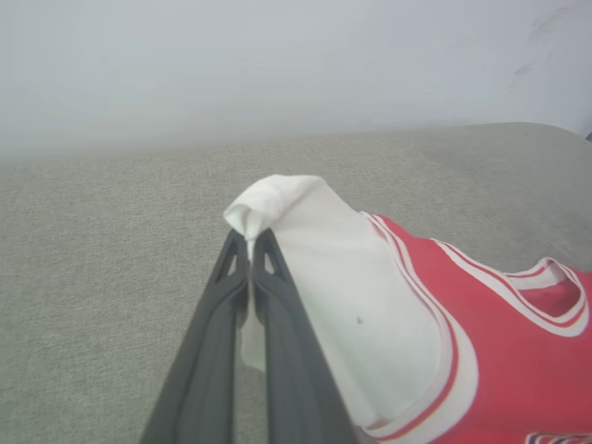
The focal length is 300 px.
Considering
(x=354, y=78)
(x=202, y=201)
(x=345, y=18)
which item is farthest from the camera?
(x=354, y=78)

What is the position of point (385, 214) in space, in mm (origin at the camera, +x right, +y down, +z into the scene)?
(89, -8, 317)

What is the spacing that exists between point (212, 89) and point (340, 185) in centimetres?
27.7

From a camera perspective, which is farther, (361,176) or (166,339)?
(361,176)

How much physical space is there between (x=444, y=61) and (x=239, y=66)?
1.250 ft

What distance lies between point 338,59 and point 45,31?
41.7 cm

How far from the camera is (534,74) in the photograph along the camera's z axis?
659mm

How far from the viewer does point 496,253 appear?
12.11 inches

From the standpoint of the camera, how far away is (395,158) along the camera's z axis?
0.40 m

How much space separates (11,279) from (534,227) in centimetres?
49.8

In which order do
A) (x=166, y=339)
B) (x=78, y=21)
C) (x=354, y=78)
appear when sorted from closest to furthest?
1. (x=166, y=339)
2. (x=78, y=21)
3. (x=354, y=78)

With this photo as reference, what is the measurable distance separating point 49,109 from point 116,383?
0.43 m

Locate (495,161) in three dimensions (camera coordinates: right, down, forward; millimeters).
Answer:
(270, -82, 430)

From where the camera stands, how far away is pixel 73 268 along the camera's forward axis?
0.22m

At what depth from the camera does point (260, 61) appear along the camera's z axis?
0.45 meters

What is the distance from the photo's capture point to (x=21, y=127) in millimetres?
405

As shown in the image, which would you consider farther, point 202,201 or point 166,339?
point 202,201

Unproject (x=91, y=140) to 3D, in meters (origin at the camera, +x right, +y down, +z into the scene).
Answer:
(-0.336, -0.135, 0.456)

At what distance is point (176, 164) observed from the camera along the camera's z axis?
327 millimetres

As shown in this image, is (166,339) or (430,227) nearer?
(166,339)

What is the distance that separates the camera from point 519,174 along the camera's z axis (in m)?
0.42

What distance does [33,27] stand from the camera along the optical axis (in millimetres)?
321

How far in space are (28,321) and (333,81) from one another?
1.712ft
